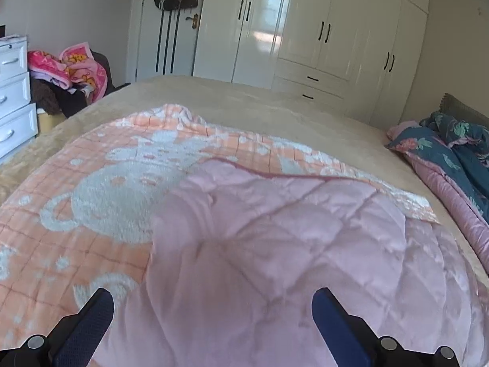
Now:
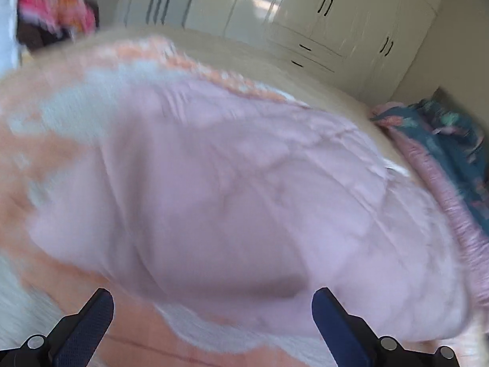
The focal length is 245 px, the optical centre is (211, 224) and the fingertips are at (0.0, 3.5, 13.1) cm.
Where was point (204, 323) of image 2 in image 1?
out of view
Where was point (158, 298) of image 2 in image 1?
out of view
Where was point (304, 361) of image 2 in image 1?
out of view
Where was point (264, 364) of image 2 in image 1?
out of view
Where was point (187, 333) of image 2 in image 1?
out of view
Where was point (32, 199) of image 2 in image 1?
[77, 302]
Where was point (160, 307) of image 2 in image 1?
out of view
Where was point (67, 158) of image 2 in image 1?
[104, 257]
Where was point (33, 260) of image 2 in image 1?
out of view
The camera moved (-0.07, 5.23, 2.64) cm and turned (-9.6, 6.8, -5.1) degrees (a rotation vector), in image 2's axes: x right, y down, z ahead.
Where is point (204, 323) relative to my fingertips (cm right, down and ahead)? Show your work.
Same point in image 1: out of view, so can't triangulate
Estimated depth ≈ 14.8 cm
Right of the camera ≈ -0.4 cm
Down from the camera ≈ 6.3 cm
From the fingertips = (right, down, depth) - fingertips = (-0.4, 6.3, 14.8) - (0.0, 3.5, 13.1) = (-0.4, 2.8, 1.7) cm
Is that point where the fingertips would close? no
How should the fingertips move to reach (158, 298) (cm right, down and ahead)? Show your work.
Same point in image 1: out of view, so can't triangulate
Estimated depth ≈ 14.7 cm
Right of the camera ≈ -3.4 cm
Down from the camera ≈ 4.6 cm
From the fingertips = (right, down, depth) - fingertips = (-3.4, 4.6, 14.7) - (0.0, 3.5, 13.1) = (-3.4, 1.1, 1.6) cm
Is that point where the fingertips would close? maybe
